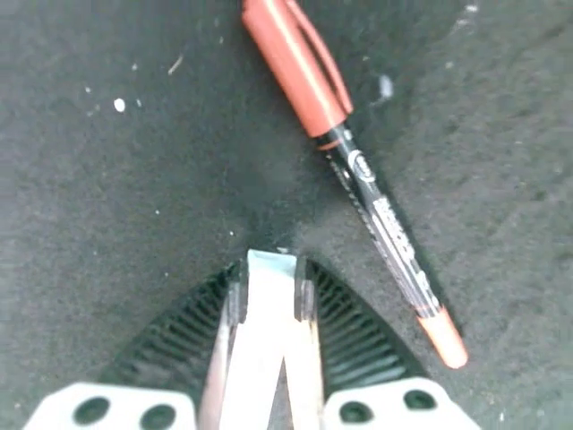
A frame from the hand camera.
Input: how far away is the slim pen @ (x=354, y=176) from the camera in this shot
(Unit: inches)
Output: 5.2 inches
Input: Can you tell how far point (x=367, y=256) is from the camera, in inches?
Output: 6.0 inches
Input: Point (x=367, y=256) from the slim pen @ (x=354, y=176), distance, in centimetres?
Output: 3.5 centimetres
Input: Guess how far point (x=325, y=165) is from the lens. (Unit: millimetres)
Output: 141 millimetres
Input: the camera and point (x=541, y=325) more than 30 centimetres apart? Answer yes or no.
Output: No
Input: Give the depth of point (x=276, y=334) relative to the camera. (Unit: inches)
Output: 5.3 inches
